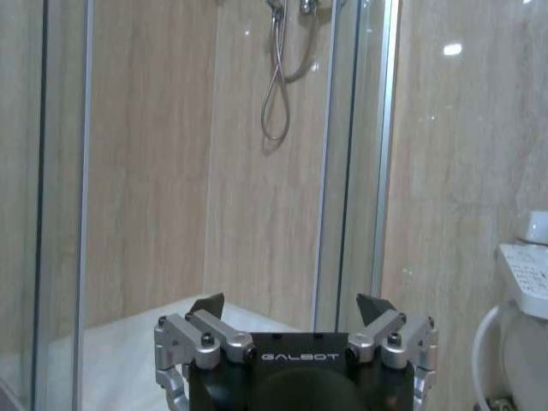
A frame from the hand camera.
Depth of pixel x=426, y=330 from the viewer? I need it in cm. 16.3 centimetres
Find the distance between pixel x=145, y=313 and the camera. I need it in cm. 114.7 centimetres
Estimate the distance from the camera to pixel x=521, y=71. I need it in cm. 84.5 centimetres
